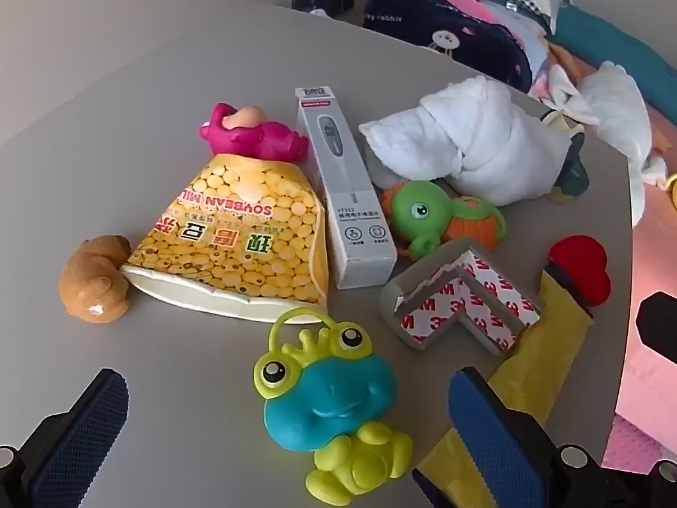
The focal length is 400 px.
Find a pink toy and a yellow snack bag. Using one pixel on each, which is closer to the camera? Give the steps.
Pink toy: at (244, 132), depth ~ 22.0 cm
Yellow snack bag: at (237, 247), depth ~ 19.7 cm
Comparison: 19.7 < 22.0
Closer to the camera: yellow snack bag
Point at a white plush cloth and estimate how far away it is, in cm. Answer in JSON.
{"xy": [468, 135], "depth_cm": 21.2}
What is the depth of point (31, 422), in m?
0.15
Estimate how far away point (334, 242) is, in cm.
19.5
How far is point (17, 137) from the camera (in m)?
0.28
